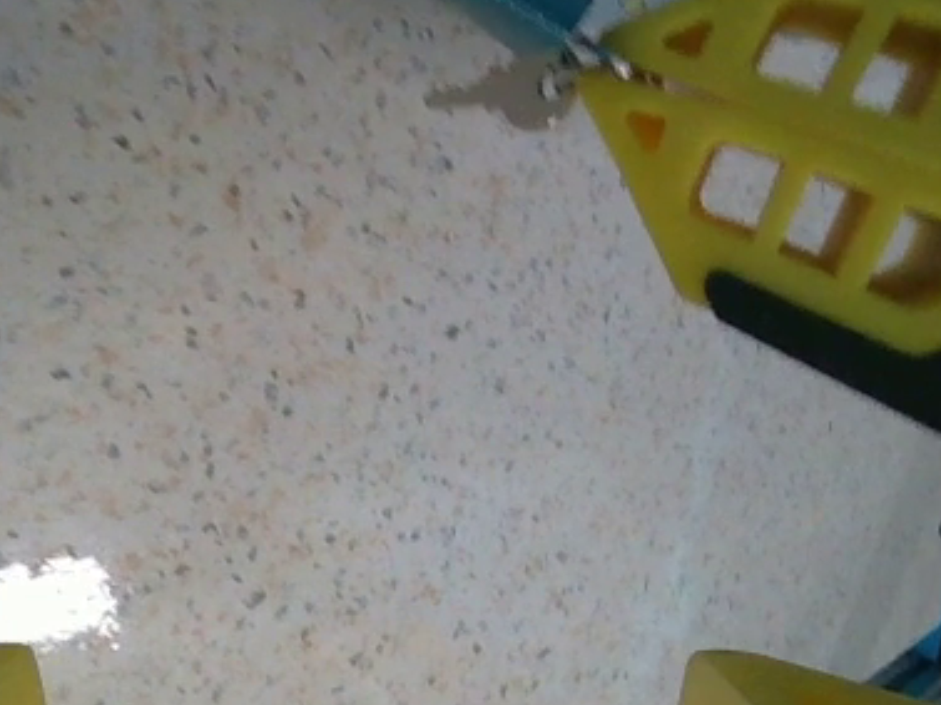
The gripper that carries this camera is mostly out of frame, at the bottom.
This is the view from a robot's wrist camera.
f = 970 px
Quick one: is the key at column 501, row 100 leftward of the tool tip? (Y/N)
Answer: N
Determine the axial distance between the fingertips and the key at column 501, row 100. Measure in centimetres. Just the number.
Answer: 14.2
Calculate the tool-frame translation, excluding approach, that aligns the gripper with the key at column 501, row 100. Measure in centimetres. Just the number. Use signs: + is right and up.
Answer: 3.0, 2.4
